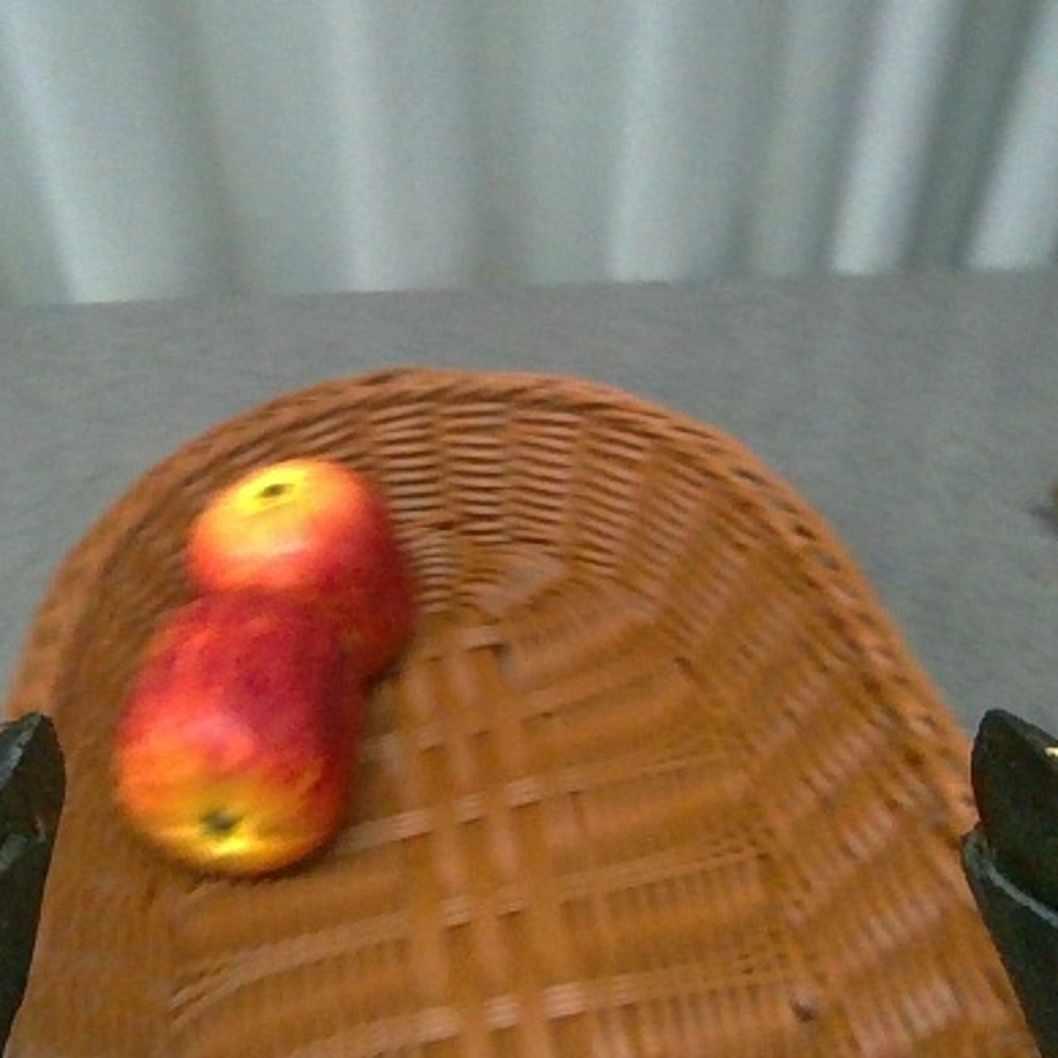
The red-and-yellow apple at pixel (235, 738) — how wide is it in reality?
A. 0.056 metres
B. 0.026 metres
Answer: A
